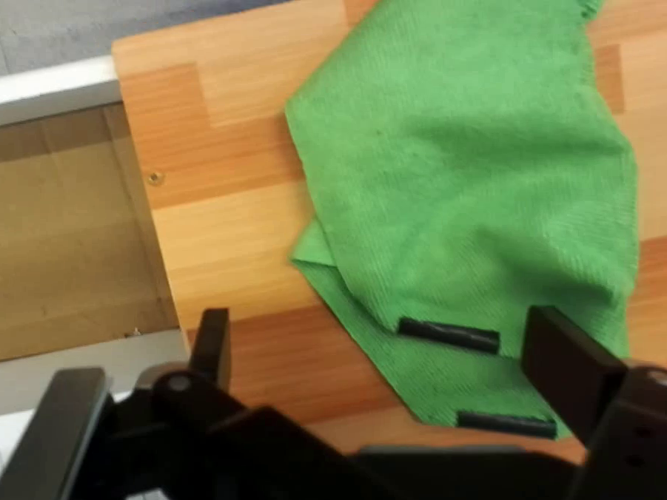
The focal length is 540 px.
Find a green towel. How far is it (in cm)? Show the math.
Pixel: (474, 206)
Edges: (309, 222), (636, 216)
Apparent size = √((636 - 309)² + (222 - 216)²) = 327 px
Physical size ≈ 13.8 cm
Depth = focal length · physical size / apparent size = 540 · 13.8 / 327 = 22.8 cm
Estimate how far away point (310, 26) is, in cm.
24.2
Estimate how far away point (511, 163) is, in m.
0.234
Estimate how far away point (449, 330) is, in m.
0.257
